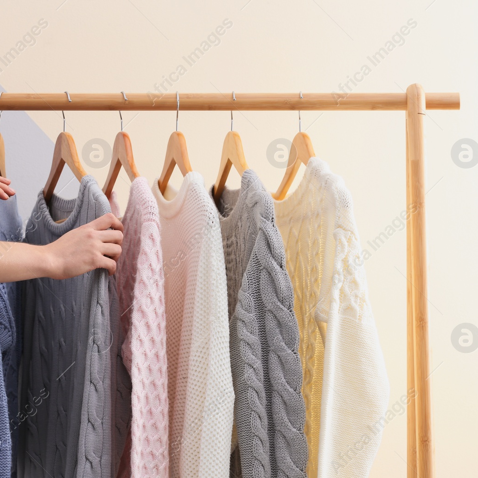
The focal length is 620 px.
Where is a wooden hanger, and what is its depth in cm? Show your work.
Position in the image: (175, 155)
Opposite edges: (163, 194), (178, 93)
Span in pixels = sqrt((178 - 163)^2 + (194 - 93)^2) = 102 px
True span: about 21.6 cm
Depth = focal length * true span / span in pixels = 620 * 21.6 / 102 = 131.3 cm
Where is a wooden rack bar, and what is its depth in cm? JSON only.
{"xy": [158, 101], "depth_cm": 133.0}
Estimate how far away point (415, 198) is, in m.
1.348
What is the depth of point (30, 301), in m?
1.373
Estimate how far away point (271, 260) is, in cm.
110.1
